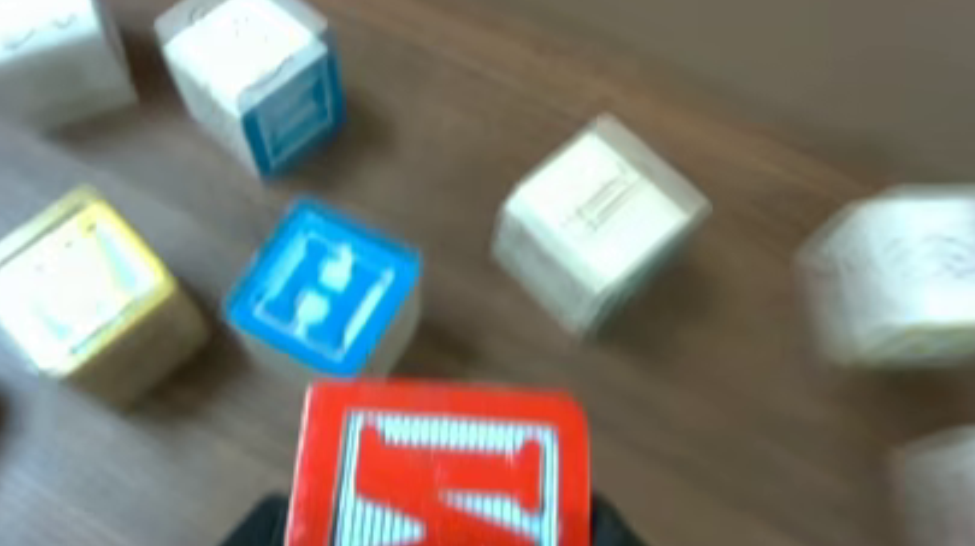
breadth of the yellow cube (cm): 3.2
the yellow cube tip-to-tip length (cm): 4.6
